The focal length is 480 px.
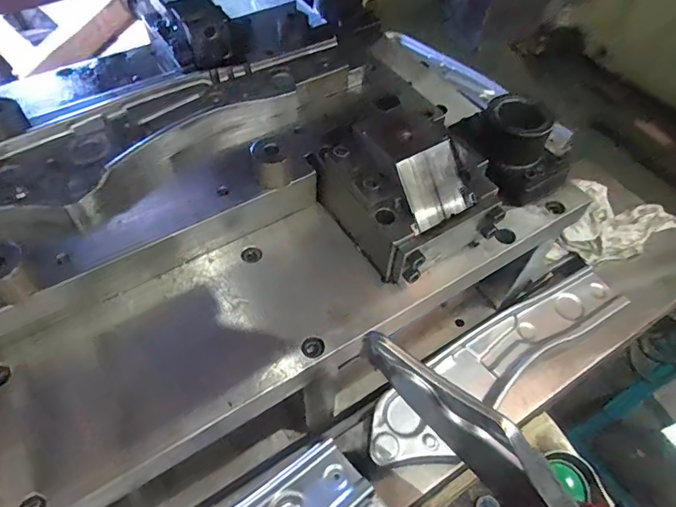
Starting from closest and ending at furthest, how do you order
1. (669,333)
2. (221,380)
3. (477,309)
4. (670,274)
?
(221,380) < (477,309) < (670,274) < (669,333)

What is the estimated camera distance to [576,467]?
0.569 m

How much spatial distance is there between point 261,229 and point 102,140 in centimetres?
18.0

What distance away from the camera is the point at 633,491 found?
130.9 centimetres

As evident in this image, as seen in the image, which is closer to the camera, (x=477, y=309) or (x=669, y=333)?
(x=477, y=309)

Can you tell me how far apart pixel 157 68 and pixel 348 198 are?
38.1 cm

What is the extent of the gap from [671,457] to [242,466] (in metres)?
1.298

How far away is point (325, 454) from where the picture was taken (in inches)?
20.04

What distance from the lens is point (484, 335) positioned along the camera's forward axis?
643mm

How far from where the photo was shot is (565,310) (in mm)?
668

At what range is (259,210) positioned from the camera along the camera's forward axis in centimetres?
48.0

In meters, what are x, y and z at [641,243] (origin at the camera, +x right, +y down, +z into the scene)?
(0.467, -0.015, 0.742)

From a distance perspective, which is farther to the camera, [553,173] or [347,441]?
[347,441]

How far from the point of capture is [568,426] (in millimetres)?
1390

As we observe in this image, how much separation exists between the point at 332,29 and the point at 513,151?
1.141ft

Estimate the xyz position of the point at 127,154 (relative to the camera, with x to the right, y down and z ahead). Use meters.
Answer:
(-0.203, -0.095, 0.455)

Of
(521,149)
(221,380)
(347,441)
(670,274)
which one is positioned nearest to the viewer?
(221,380)

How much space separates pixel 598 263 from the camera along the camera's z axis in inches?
29.00

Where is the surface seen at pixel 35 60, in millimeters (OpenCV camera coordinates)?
(-662, -422, 1028)

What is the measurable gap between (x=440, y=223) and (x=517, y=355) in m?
0.286

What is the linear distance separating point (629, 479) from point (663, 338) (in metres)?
0.716

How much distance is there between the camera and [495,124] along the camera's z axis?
20.41 inches
